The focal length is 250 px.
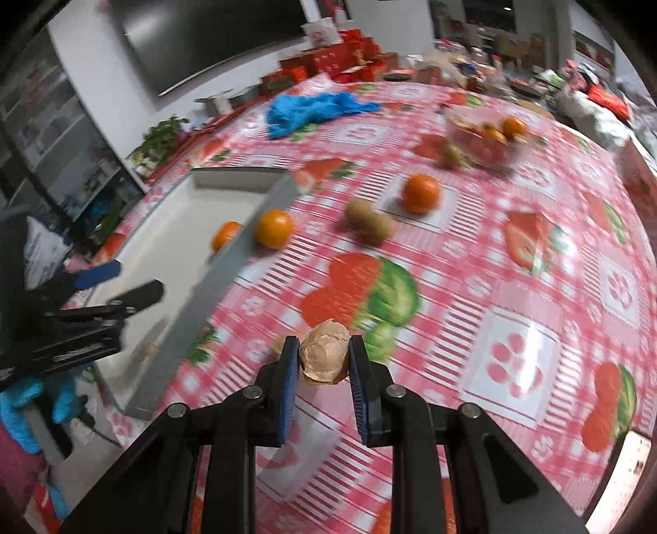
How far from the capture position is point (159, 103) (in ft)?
3.761

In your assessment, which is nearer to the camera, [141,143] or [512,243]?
[512,243]

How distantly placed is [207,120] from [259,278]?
195.2 centimetres

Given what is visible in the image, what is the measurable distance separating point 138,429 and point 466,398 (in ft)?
0.905

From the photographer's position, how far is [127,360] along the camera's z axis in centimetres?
20.5

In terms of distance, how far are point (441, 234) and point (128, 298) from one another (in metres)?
0.253

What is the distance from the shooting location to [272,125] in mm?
411

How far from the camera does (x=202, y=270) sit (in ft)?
0.801

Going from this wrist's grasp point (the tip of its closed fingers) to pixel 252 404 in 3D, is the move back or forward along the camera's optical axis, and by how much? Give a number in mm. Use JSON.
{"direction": "back", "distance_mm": 58}

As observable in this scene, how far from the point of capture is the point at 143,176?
3.939 ft

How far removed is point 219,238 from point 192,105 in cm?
191.4

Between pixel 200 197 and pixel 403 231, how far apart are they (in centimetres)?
29.1

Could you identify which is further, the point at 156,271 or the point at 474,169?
the point at 156,271

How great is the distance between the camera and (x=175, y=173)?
1.140 ft

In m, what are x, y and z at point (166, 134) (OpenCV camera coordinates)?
(-1.024, -0.965, 1.224)

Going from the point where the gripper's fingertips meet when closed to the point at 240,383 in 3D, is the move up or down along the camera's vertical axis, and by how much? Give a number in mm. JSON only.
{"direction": "down", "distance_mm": 41}

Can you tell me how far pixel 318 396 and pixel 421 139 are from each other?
13.20 inches

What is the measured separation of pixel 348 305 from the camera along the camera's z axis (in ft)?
0.612

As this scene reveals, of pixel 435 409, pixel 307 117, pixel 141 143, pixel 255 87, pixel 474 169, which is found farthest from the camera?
pixel 255 87

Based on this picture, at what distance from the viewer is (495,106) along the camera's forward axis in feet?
1.064

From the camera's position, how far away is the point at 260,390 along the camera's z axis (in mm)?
78

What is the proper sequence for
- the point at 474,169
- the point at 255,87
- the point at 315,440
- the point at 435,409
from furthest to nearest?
the point at 255,87
the point at 474,169
the point at 315,440
the point at 435,409

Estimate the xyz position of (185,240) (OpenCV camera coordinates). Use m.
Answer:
(-0.171, -0.050, 0.281)

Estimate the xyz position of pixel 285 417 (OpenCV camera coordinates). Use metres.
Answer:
(-0.012, 0.043, 0.071)

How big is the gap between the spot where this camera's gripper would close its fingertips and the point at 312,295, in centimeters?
7.4

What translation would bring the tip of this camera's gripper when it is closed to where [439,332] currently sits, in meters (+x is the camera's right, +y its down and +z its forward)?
(0.079, -0.001, 0.028)

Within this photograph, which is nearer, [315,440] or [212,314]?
[315,440]
